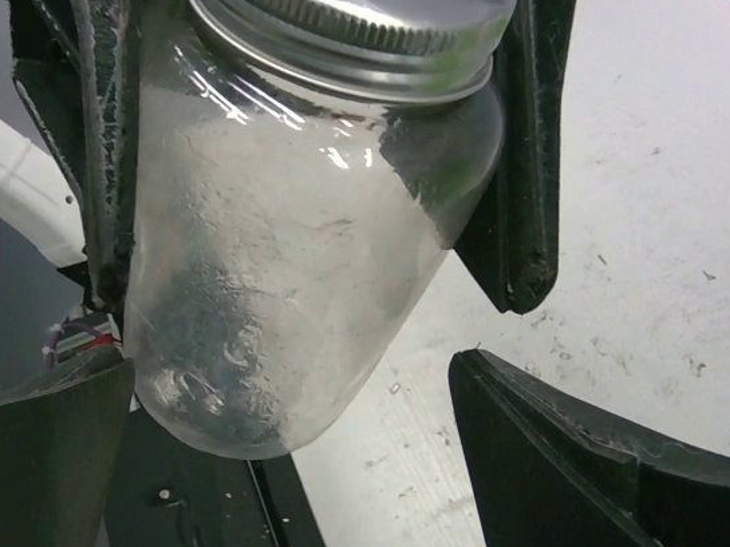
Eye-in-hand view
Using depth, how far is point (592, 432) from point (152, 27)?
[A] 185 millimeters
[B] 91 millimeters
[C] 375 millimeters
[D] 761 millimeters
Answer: B
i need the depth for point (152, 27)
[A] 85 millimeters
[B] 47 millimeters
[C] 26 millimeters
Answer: A
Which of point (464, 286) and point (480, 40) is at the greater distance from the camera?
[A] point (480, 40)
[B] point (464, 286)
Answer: B
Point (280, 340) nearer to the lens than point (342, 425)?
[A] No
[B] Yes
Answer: B
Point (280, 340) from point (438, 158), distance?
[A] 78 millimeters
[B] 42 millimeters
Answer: B
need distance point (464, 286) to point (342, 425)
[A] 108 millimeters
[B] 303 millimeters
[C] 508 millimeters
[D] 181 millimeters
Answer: D
